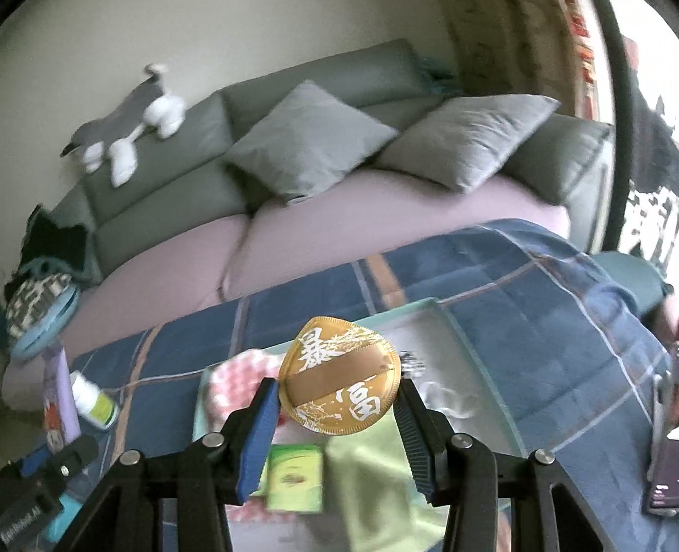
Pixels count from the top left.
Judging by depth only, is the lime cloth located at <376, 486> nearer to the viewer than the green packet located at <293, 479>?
Yep
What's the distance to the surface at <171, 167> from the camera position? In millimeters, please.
922 mm
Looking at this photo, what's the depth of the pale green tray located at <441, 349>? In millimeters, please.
283 mm
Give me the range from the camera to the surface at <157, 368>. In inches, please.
14.8 in
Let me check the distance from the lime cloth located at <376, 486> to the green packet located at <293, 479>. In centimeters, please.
7.1 cm
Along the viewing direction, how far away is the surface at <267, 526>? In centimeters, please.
17.8 cm
